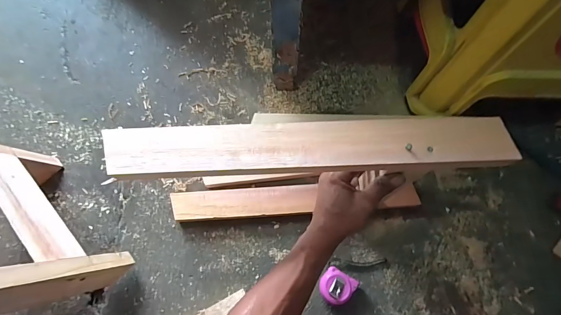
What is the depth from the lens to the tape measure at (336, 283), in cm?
58.1
